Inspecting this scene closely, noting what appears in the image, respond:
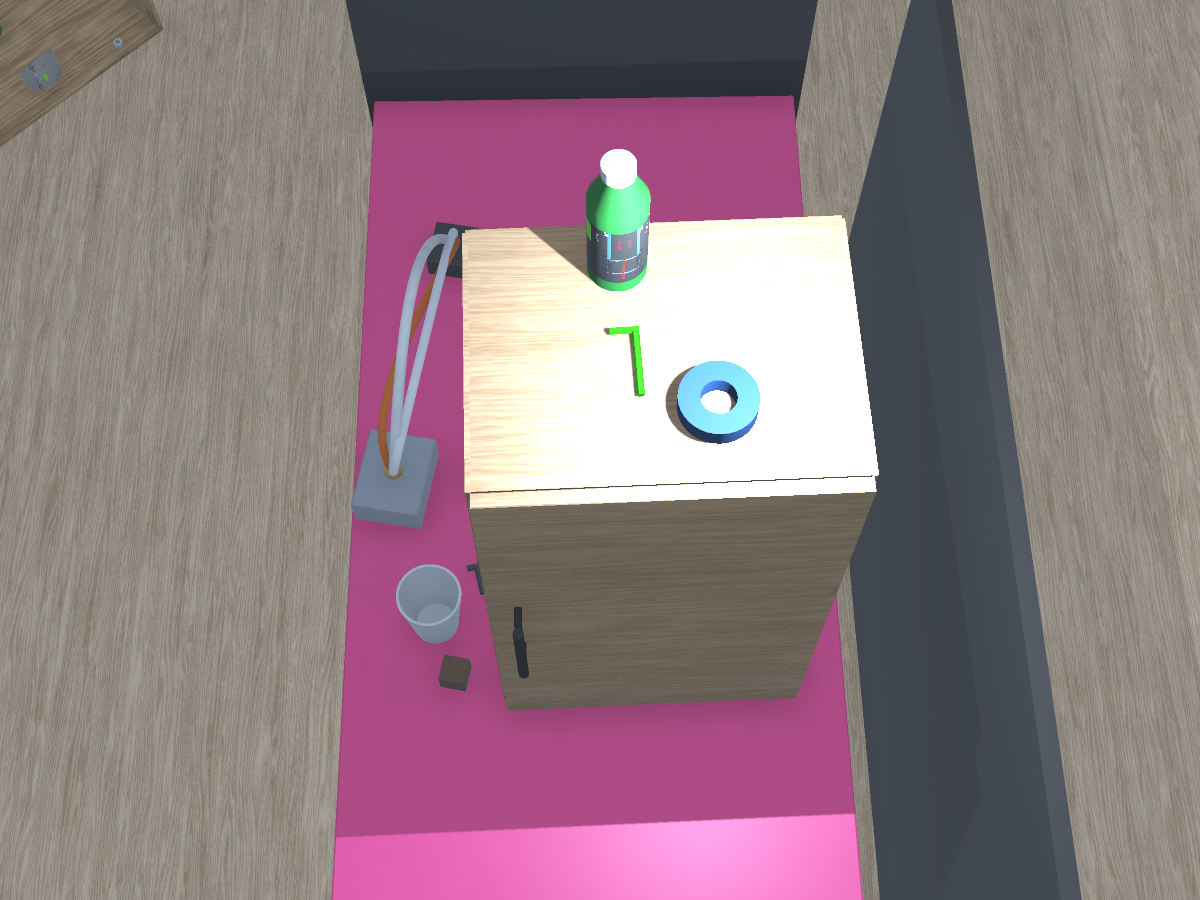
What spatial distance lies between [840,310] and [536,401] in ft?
0.931

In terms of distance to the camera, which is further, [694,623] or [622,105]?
[622,105]

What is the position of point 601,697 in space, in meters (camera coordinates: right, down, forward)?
(0.002, 0.288, 1.841)

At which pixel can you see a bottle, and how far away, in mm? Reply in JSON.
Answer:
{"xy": [617, 223], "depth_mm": 1316}

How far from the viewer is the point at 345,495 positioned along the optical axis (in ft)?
9.008

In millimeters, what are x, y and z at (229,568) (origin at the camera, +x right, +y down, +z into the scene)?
(-630, 202, 2688)

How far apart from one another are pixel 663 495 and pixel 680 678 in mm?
511

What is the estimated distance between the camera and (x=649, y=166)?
2.211m

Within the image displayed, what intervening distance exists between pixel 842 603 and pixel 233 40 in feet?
5.428

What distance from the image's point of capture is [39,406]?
111.02 inches

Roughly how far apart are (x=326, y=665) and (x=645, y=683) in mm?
963

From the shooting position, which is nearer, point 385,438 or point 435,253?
point 385,438

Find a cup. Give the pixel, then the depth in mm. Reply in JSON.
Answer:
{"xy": [430, 602], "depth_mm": 1925}

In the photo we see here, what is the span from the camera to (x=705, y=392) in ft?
4.483

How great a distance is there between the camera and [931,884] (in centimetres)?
207.4

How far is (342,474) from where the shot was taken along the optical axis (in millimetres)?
2763

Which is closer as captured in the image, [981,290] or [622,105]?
[981,290]

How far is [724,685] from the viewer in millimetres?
1820

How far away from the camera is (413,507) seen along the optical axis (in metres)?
1.937
